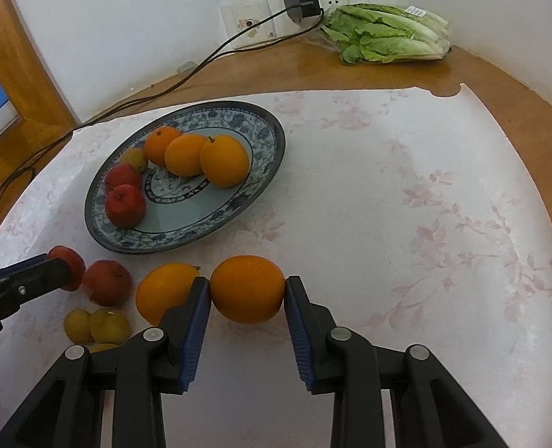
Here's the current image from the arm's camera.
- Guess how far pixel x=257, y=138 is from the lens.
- The depth is 209 mm.
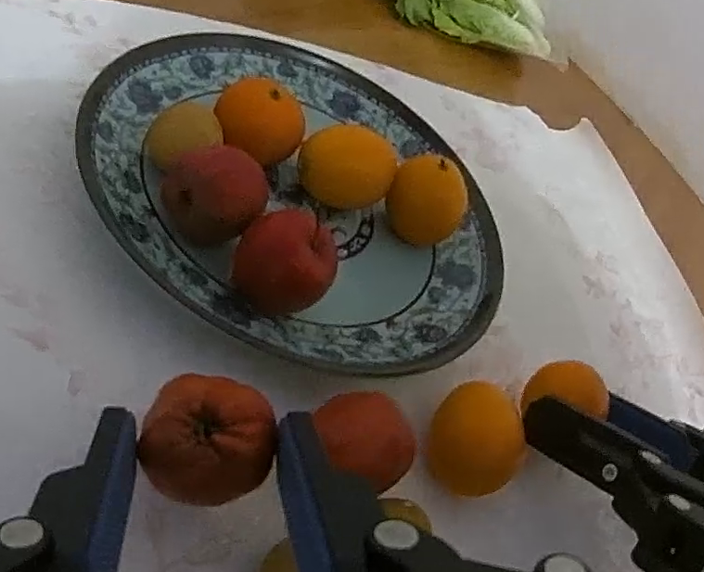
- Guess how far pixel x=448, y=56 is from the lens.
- The depth is 417 mm.
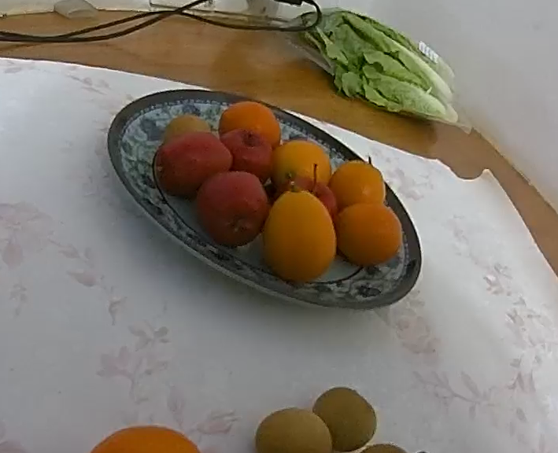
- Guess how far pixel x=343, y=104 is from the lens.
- The depth is 469 mm.
